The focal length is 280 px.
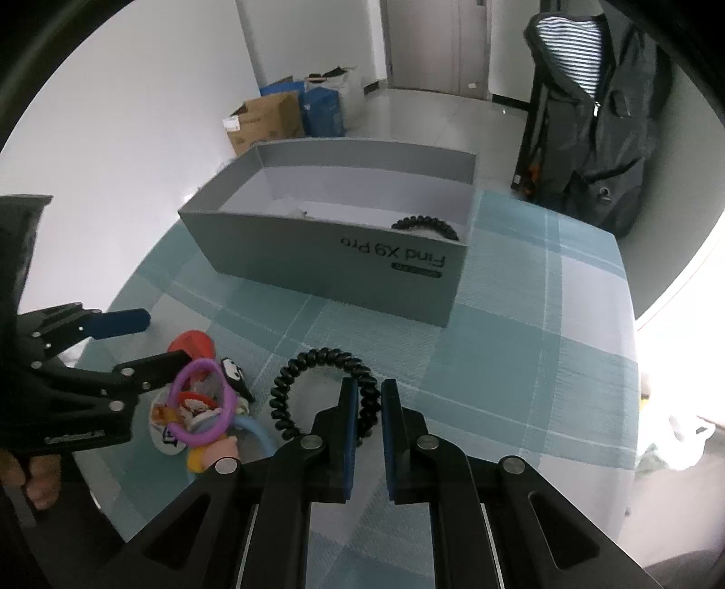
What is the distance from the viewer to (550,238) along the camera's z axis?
185 mm

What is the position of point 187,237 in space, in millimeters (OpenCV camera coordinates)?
(-184, -77, 228)

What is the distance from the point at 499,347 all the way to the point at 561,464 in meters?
0.075

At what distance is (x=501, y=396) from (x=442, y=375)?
0.111 ft

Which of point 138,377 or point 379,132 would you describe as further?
point 379,132

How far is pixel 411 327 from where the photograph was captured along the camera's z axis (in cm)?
15.6

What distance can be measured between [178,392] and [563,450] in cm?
20.8

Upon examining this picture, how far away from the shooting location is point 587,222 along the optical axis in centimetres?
29.9

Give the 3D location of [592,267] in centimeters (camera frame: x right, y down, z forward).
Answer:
(17.3, -3.6, 16.5)

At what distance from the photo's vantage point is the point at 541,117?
640 mm

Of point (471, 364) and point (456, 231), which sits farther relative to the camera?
point (456, 231)

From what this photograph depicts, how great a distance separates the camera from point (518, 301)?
0.519 ft

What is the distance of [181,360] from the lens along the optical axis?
13.5 cm

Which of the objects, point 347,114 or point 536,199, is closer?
point 536,199

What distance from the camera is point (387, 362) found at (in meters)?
0.146

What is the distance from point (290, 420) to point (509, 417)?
0.349ft

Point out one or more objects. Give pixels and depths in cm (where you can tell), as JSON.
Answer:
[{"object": "black coiled hair tie", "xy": [286, 383]}, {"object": "grey cardboard box", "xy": [344, 258], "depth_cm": 13.4}, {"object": "checked table", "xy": [520, 362], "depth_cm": 13.7}]

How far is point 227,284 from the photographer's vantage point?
0.189 metres
